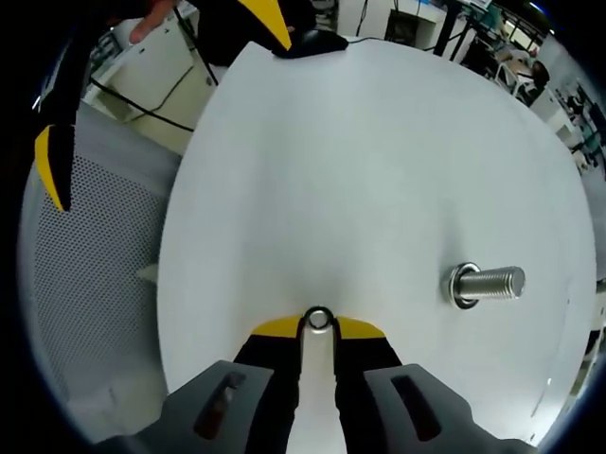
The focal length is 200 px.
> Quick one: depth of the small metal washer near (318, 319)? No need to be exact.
roughly 5 inches
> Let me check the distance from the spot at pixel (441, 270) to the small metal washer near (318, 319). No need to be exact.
roughly 4 inches
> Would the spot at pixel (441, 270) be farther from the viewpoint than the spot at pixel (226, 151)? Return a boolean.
false
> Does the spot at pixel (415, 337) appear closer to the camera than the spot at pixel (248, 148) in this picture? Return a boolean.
true
